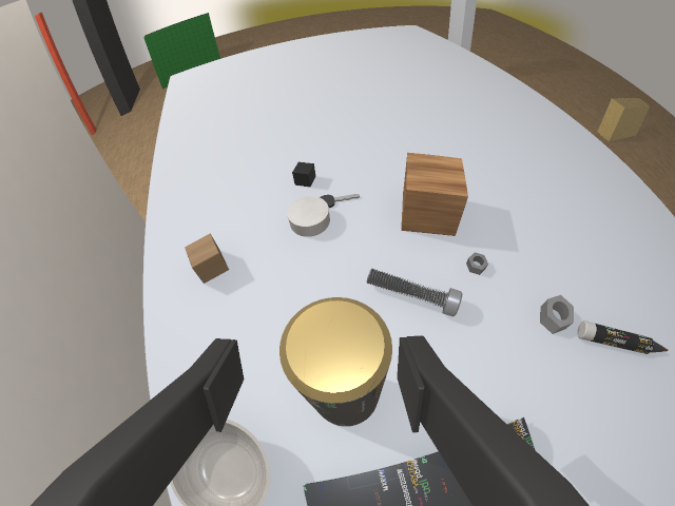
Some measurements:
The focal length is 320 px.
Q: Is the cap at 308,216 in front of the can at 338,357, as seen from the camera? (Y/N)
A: N
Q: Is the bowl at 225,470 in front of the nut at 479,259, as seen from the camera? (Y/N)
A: Y
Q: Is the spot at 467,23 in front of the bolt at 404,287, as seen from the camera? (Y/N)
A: N
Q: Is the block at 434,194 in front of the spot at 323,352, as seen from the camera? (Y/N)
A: N
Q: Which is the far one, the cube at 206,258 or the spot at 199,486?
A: the cube at 206,258
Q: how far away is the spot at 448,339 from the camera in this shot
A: 27.2 cm
